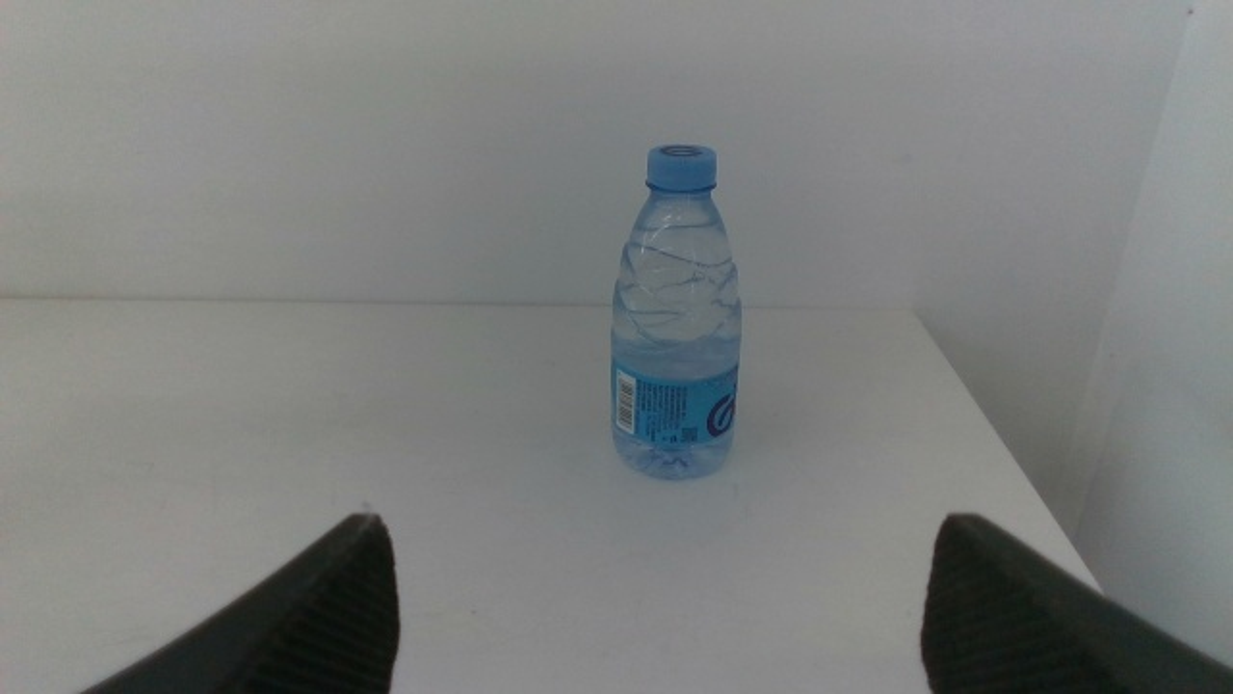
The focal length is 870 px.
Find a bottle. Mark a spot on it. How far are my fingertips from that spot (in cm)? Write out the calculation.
Where the fingertips would meet: at (664, 577), depth ≈ 11.9 cm
Bottle: at (675, 295), depth ≈ 40.7 cm
Ahead = object depth − fingertip depth = 40.7 − 11.9 = 28.8 cm
Right of the fingertips ≈ 2.1 cm
Down from the fingertips ≈ -5.5 cm
Total distance = √(ahead² + right² + down²) = √(28.8² + 2.1² + (-5.5)²) = 29.4 cm
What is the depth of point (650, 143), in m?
0.600
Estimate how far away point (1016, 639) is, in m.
0.095
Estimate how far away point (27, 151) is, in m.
0.606
